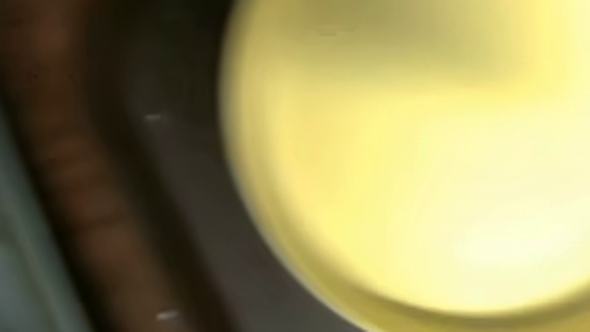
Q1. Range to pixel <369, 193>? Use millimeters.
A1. 262 millimeters.

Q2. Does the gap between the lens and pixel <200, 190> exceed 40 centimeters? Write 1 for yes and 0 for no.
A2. 0

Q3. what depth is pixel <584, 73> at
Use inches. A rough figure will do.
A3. 10 inches.

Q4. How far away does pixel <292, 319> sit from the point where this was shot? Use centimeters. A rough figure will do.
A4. 27 centimeters.

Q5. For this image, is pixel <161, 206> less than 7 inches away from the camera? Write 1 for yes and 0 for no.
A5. 0

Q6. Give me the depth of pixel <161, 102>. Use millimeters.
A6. 274 millimeters.

